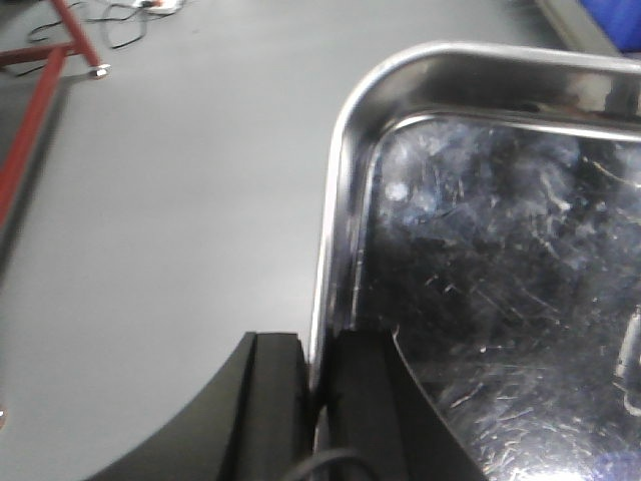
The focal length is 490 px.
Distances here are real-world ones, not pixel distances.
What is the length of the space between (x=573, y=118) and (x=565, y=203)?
0.085 feet

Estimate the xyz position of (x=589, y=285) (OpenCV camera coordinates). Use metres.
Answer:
(0.077, 0.018, 0.138)

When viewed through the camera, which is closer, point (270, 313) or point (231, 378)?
point (231, 378)

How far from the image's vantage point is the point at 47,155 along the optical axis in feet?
6.115

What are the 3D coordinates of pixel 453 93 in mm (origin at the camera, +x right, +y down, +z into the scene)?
(41, -36, 143)

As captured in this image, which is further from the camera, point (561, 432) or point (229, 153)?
point (229, 153)

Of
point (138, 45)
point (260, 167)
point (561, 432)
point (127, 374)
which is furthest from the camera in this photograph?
point (138, 45)

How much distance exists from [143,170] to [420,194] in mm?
1714

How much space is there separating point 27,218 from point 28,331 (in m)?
0.455

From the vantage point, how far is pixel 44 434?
1.190 m

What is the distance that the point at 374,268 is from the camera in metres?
0.137

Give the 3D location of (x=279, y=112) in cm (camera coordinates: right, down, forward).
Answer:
(-10.2, -36.9, 173.0)

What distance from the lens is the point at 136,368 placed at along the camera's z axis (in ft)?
4.009

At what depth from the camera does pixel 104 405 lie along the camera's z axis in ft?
3.964

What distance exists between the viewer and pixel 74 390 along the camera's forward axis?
1203mm

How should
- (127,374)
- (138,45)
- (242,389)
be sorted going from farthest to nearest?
(138,45) > (127,374) > (242,389)

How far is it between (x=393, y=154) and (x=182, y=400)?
1.169 m

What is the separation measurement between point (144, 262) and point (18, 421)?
494mm

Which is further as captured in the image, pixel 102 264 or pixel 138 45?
pixel 138 45

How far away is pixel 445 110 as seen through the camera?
14.3 centimetres

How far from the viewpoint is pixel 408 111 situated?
0.486 feet

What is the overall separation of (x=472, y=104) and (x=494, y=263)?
45 millimetres

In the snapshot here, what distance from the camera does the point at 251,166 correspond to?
161.3 centimetres
